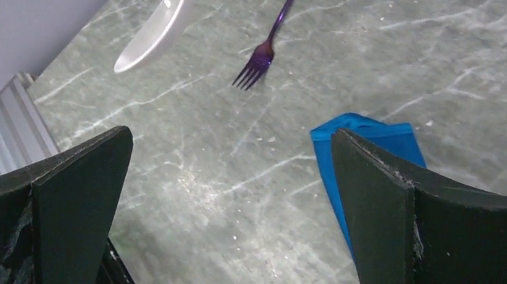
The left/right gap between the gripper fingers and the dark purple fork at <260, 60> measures 22 mm to the right.
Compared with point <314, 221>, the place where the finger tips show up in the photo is higher.
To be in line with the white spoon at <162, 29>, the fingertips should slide 34 mm to the left.
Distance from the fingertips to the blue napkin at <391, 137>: 186 mm.
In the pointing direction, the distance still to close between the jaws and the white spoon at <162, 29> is 47 mm.
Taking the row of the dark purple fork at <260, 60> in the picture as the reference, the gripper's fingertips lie below it.
